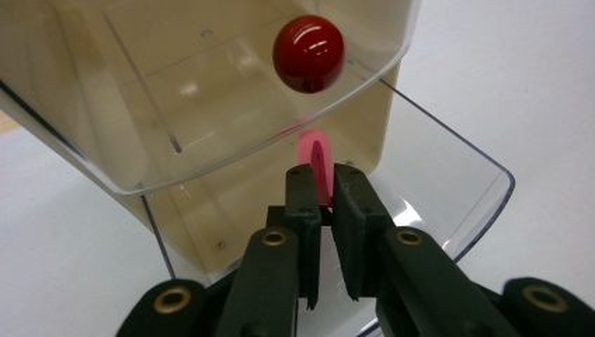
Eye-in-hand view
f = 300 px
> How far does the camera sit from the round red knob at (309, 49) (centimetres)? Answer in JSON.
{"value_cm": 6.7}
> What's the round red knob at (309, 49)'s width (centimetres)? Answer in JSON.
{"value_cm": 1.7}
